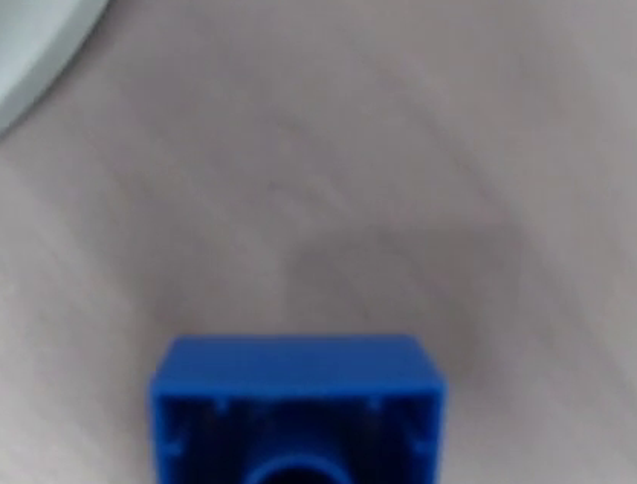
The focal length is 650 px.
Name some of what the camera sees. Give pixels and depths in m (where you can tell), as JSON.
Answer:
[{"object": "table", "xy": [500, 115], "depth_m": 0.113}, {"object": "blue brick", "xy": [295, 481]}]

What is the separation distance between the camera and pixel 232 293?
110mm

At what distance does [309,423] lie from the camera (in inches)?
2.76

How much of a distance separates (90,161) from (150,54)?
2.1 centimetres

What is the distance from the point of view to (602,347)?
0.397ft

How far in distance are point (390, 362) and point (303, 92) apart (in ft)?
0.174

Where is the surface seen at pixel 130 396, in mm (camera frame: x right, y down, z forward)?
(-34, 28, 110)

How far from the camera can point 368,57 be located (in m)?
0.109

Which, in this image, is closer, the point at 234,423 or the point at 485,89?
the point at 234,423

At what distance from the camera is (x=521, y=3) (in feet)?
0.366

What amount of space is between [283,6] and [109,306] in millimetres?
61

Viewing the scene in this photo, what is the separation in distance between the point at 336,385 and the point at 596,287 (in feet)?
0.249

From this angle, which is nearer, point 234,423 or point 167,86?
point 234,423

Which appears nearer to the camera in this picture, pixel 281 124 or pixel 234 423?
pixel 234 423

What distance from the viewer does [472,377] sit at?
0.386 feet

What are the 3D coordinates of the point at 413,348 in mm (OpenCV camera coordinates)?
(12, 14, 81)

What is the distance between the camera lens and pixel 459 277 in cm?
11.5

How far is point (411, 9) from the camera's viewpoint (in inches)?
4.29
